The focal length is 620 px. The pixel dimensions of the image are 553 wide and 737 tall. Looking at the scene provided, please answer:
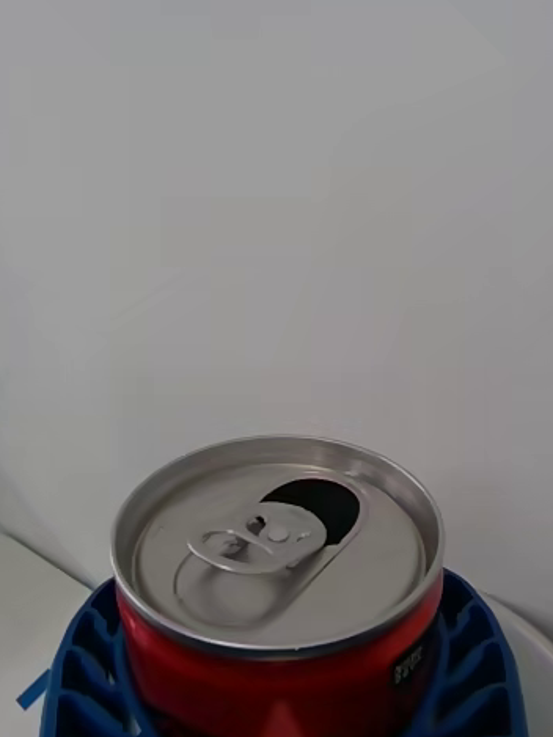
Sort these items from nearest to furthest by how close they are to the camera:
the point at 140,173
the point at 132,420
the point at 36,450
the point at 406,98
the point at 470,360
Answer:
1. the point at 406,98
2. the point at 470,360
3. the point at 140,173
4. the point at 132,420
5. the point at 36,450

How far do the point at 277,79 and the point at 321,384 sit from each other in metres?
0.125

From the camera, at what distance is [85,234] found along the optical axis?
33.0 cm

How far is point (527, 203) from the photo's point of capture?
182mm

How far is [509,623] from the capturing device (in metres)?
0.260

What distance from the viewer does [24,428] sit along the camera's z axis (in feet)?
1.757

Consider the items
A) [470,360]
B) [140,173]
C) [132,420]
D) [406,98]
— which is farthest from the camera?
[132,420]

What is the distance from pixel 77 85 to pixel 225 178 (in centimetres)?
8.8

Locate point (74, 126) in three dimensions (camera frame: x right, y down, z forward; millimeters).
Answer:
(-95, -114, 290)

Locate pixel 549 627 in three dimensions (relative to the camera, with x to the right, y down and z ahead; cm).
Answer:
(11.8, 11.2, 26.3)

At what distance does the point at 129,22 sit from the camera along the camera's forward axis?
0.784ft

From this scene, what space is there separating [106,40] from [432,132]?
0.480ft

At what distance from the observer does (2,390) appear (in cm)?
52.3

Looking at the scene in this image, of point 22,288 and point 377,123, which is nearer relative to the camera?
point 377,123

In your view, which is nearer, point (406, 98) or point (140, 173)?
point (406, 98)

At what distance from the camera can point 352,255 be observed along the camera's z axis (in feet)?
0.755

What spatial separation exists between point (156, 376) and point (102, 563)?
30.7 cm

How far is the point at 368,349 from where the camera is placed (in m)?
0.248

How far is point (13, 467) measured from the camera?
1.999 ft

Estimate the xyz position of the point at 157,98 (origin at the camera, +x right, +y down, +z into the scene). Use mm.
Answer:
(-48, -109, 249)

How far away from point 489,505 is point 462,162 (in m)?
0.136

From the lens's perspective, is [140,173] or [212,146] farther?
[140,173]

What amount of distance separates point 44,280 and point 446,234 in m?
0.268
